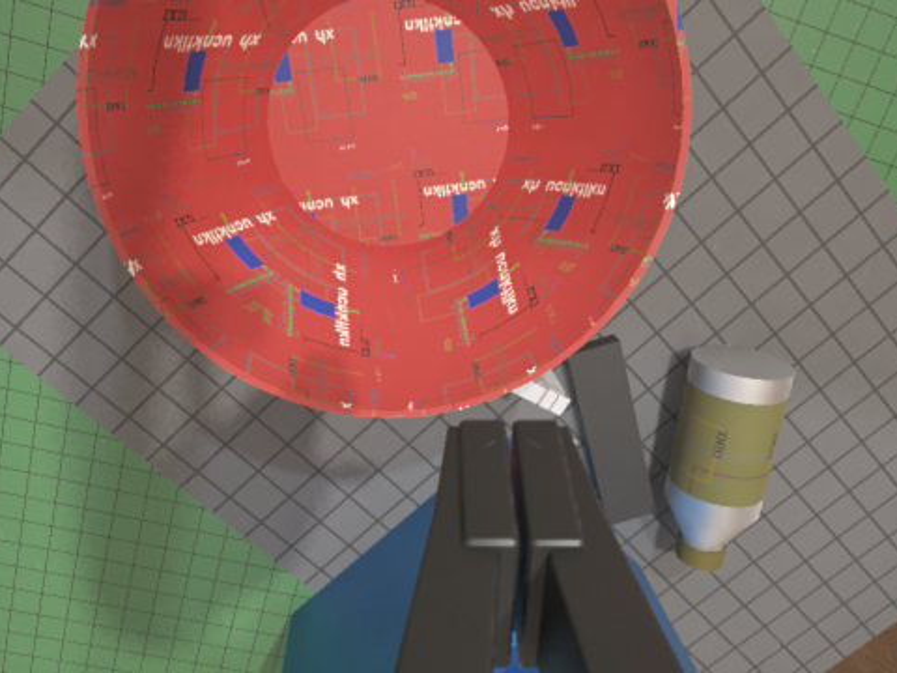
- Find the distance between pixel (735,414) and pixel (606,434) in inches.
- 3.1 inches
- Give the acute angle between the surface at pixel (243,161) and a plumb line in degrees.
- 32 deg
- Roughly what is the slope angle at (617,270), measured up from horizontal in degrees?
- 74 deg
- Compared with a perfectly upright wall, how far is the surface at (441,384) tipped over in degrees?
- 18 deg
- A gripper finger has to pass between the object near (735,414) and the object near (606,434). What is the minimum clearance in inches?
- 0.3 inches
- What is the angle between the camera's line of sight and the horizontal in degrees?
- 70 deg
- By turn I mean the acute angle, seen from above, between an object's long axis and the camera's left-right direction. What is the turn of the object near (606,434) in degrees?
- 74 deg
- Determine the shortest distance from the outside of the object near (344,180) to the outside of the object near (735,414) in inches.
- 4.6 inches
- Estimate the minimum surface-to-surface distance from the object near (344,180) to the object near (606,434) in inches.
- 3.2 inches
